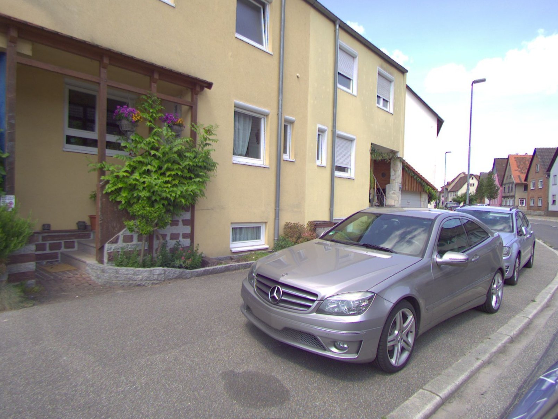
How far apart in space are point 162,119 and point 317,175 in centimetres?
519

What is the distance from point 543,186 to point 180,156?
2550 inches

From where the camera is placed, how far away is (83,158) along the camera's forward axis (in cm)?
675

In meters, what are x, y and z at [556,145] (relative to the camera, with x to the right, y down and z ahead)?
(44.07, -9.85, 55.73)

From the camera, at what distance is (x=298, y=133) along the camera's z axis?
9.44 meters

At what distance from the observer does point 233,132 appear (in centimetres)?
787

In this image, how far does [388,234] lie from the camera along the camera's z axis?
5342 mm

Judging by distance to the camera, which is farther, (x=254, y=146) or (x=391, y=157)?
(x=391, y=157)

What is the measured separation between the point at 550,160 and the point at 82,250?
218 ft

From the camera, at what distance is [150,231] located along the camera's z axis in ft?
18.5

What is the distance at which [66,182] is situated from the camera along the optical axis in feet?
21.4

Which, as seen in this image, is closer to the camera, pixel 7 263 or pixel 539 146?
pixel 7 263

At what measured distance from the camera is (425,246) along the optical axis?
12.2ft

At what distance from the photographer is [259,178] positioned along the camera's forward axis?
8468 millimetres

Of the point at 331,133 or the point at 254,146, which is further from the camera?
the point at 331,133

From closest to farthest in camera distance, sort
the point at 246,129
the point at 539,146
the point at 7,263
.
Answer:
the point at 7,263
the point at 246,129
the point at 539,146

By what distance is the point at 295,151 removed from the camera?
9456 millimetres

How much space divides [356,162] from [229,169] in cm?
569

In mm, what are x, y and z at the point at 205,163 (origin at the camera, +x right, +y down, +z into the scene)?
(-1295, -780, 6089)

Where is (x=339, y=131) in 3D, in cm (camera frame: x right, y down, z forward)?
(191, -238, 1100)

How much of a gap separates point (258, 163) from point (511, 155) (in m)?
80.9

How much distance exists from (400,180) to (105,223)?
12.4 meters

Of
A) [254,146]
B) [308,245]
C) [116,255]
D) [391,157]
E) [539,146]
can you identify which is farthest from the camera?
[539,146]
